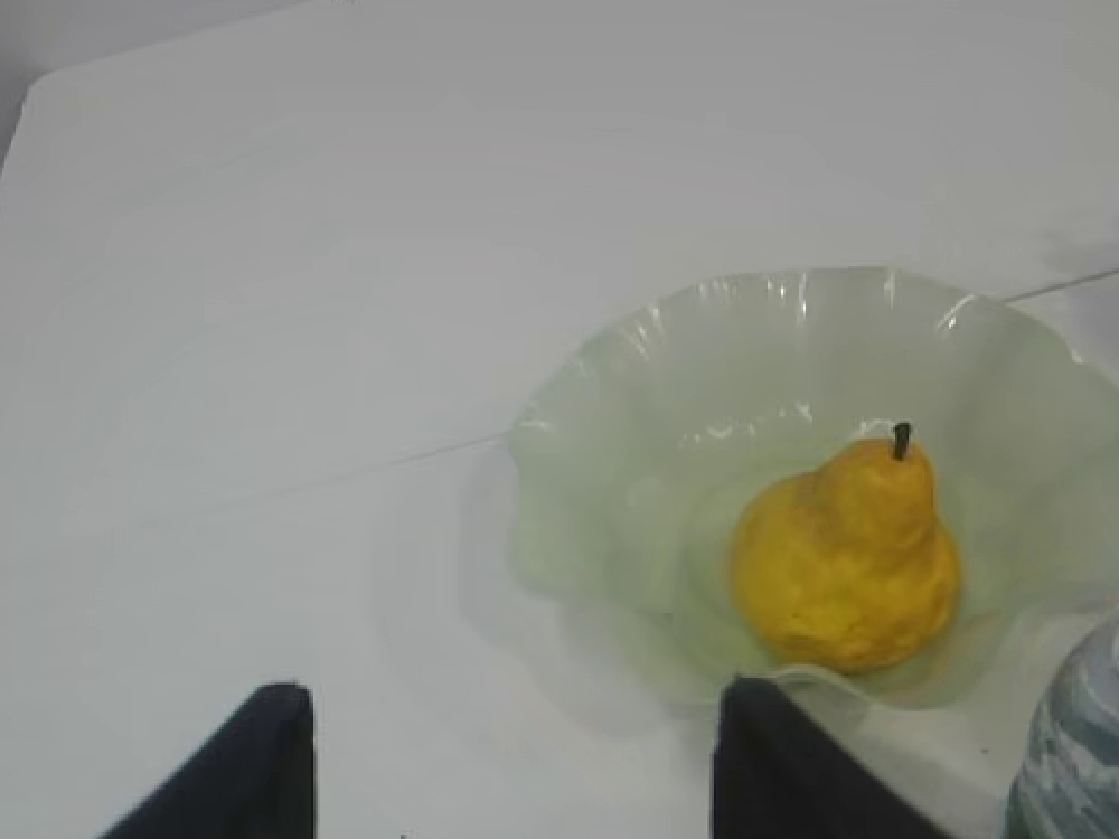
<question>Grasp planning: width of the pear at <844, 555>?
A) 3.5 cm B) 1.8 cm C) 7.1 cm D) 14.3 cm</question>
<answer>C)</answer>
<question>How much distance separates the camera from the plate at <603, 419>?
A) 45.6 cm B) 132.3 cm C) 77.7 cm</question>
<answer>A)</answer>
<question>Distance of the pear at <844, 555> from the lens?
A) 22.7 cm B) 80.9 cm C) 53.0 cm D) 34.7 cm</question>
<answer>D)</answer>
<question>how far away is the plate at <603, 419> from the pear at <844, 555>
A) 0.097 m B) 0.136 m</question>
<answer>B)</answer>
